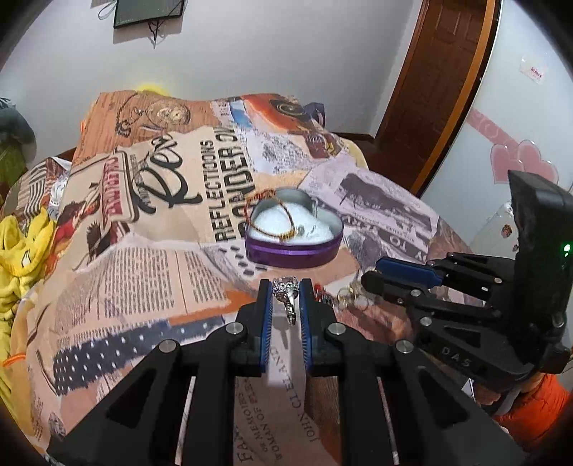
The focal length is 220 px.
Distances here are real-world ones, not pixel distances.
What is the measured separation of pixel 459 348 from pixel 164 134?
21.46 inches

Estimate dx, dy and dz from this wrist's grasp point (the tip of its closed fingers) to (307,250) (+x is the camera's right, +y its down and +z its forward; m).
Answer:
(0.019, -0.017, 0.073)

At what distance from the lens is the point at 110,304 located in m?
0.123

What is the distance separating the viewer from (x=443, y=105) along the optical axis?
4.088 ft

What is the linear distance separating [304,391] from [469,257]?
174mm

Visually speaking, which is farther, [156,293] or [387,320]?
[387,320]

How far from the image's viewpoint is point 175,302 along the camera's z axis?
146 mm

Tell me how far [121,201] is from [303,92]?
164.0 cm

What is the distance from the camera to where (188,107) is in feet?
1.677

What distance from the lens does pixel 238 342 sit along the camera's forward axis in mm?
72

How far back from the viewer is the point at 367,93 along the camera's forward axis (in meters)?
1.679

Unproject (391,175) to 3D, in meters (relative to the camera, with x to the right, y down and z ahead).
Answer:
(0.937, -0.498, 1.779)

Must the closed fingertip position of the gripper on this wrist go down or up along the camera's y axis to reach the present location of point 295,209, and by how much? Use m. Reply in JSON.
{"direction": "up", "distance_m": 0.060}

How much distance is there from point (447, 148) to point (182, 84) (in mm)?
1597

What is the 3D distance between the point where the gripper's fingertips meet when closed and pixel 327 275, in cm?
9.8

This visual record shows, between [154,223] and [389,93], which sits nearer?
[154,223]

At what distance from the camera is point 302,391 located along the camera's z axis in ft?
0.394

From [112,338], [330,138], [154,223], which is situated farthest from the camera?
[330,138]

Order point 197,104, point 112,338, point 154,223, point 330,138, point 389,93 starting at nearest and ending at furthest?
point 112,338 < point 154,223 < point 330,138 < point 197,104 < point 389,93

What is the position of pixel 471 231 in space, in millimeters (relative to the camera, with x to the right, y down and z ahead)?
(1009, -1, 889)

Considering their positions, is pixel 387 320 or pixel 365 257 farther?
pixel 365 257

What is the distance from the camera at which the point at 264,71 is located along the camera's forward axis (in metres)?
1.192

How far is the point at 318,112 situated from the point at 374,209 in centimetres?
132.1

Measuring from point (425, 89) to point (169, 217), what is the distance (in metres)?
2.124

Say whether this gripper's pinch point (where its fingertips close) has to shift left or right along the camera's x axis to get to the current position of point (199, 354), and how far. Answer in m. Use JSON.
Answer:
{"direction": "left", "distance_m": 0.032}

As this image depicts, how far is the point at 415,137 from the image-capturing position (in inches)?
63.45

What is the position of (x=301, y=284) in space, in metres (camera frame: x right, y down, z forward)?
(0.007, 0.029, 0.118)
